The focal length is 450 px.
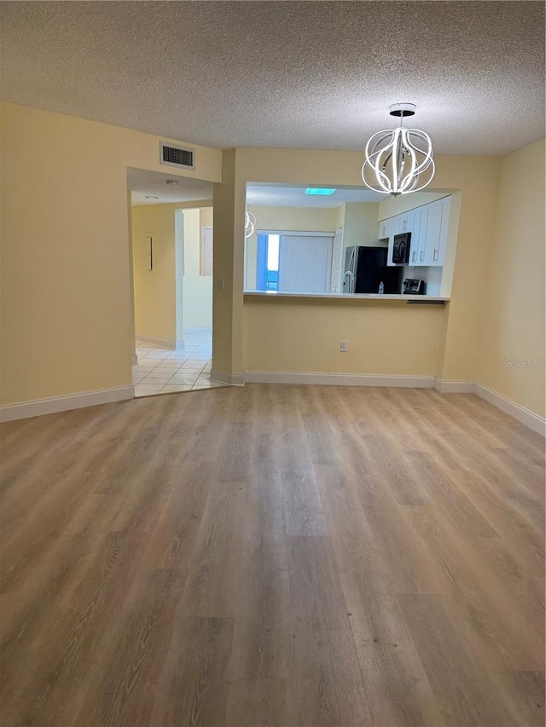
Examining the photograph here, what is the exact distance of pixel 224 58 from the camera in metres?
2.48

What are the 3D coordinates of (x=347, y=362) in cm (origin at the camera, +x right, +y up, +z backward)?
(86, 1, -525)

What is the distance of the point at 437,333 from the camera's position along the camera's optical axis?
5.13 m

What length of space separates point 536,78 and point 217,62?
5.98 ft

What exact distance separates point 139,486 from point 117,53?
2.44 m

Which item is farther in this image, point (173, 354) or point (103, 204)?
point (173, 354)

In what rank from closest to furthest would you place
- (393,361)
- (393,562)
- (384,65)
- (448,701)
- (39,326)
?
(448,701) → (393,562) → (384,65) → (39,326) → (393,361)

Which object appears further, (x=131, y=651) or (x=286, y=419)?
(x=286, y=419)

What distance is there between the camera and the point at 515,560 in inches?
83.1

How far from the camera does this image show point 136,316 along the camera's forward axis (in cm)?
776

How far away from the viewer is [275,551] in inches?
84.0

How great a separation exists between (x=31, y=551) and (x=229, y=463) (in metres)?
1.30

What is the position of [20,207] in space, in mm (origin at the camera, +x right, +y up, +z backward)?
(-1968, 1215, -3539)

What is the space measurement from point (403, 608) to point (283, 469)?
133 cm

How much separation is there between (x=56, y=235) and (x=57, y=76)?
1268 millimetres

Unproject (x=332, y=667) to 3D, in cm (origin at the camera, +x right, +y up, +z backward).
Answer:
(20, -102, -152)

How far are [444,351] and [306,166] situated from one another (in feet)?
8.07

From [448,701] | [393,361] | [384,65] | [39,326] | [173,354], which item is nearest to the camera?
[448,701]

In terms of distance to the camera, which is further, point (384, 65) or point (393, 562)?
point (384, 65)

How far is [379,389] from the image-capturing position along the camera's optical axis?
512 cm

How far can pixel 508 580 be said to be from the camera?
1.97m

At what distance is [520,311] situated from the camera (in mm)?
4168

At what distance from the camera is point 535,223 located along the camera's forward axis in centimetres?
397
